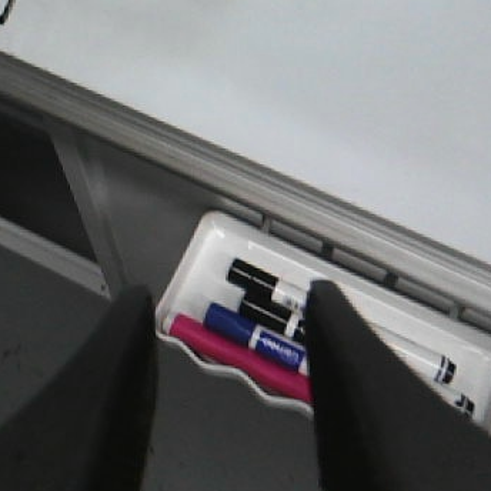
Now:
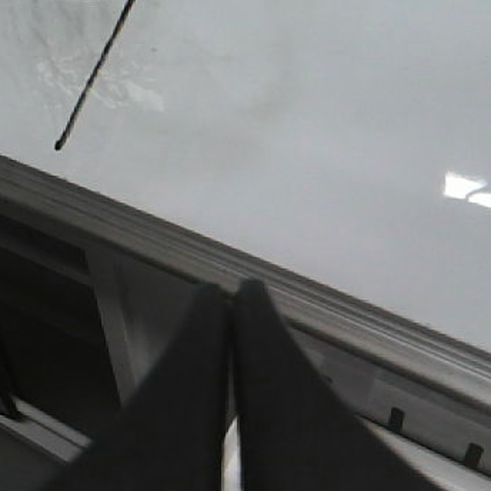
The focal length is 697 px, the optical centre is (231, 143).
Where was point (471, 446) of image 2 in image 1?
[389, 273]
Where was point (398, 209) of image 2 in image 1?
[335, 101]
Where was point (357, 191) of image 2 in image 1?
[297, 83]
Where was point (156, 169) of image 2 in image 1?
[102, 49]
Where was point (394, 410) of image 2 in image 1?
[325, 244]
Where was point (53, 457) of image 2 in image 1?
[24, 256]
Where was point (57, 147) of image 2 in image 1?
[1, 22]
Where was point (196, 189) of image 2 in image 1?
[143, 71]
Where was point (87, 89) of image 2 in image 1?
out of view
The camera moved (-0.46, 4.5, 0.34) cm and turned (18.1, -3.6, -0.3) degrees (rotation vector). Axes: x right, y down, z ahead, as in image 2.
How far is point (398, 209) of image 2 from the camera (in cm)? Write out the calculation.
Match in image 1: (335, 101)
Lens distortion: small
Corrected for the turn = (335, 101) rotated by (-18.1, 3.6, 0.3) degrees = (384, 327)
Shift in y = 327 − 209 = 118 px
Pixels from centre = 327 − 143 = 184 px
Depth = (focal length × move down − pixels from centre × move ahead) / shift = (697 × 4.5 − 184 × 0.34) / 118 = (3136.5 − 62.56) / 118 = 3073.94 / 118 = 26.1 cm
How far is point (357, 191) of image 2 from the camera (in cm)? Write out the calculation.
Match in image 1: (297, 83)
Lens distortion: small
Corrected for the turn = (297, 83) rotated by (-18.1, 3.6, 0.3) degrees = (344, 307)
Shift in y = 307 − 191 = 116 px
Pixels from centre = 307 − 143 = 164 px
Depth = (focal length × move down − pixels from centre × move ahead) / shift = (697 × 4.5 − 164 × 0.34) / 116 = (3136.5 − 55.76) / 116 = 3080.74 / 116 = 26.6 cm
